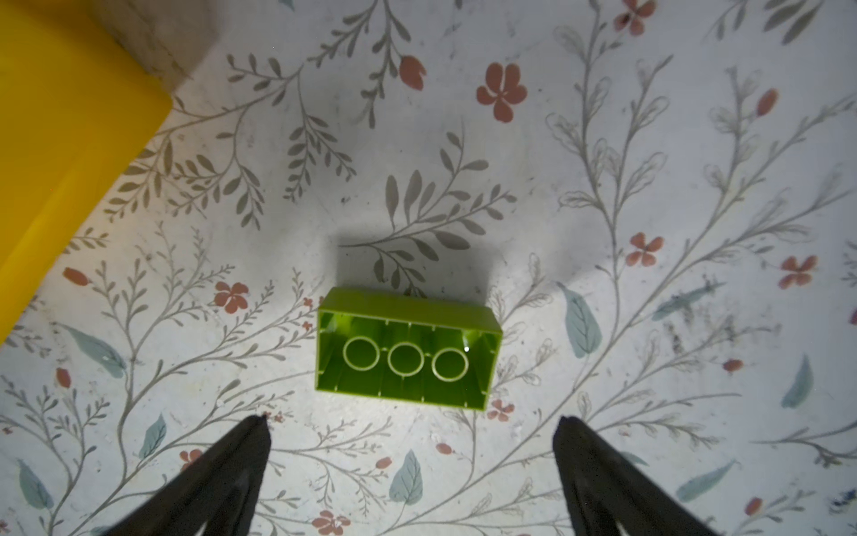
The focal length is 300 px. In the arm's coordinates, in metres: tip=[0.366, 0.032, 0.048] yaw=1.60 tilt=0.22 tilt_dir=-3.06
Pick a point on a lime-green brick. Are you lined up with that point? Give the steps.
Lime-green brick: pixel (397, 347)
Going straight down, the gripper lands at: (418, 396)
Error right in the picture ≈ -0.008 m
Error up in the picture ≈ 0.017 m
Picture right, in the arm's axes = (cos(yaw), sin(yaw)) = (cos(1.60), sin(1.60)) = (-0.029, 1.000)
Picture up, in the arm's axes = (-sin(yaw), cos(yaw)) = (-1.000, -0.029)
Move = error right × picture right + error up × picture up = -0.008 × (-0.029, 1.000) + 0.017 × (-1.000, -0.029) = (-0.017, -0.008) m
Goal = tip + move = (0.366, 0.032) + (-0.017, -0.008) = (0.349, 0.024) m
Length of the move = √((-0.017)² + (-0.008)²) = 0.019 m
Lined up (within 0.02 m)? 0.019 < 0.02, so yes
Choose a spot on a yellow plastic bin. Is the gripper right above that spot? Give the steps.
Yellow plastic bin: pixel (85, 106)
Going straight down, the gripper lands at: (418, 396)
Error right in the picture ≈ -0.082 m
Error up in the picture ≈ 0.089 m
Picture right, in the arm's axes = (cos(yaw), sin(yaw)) = (cos(1.60), sin(1.60)) = (-0.029, 1.000)
Picture up, in the arm's axes = (-sin(yaw), cos(yaw)) = (-1.000, -0.029)
Move = error right × picture right + error up × picture up = -0.082 × (-0.029, 1.000) + 0.089 × (-1.000, -0.029) = (-0.087, -0.085) m
Goal = tip + move = (0.366, 0.032) + (-0.087, -0.085) = (0.279, -0.053) m
Length of the move = √((-0.087)² + (-0.085)²) = 0.122 m
Lined up (within 0.02 m)? 0.122 ≥ 0.02, so no
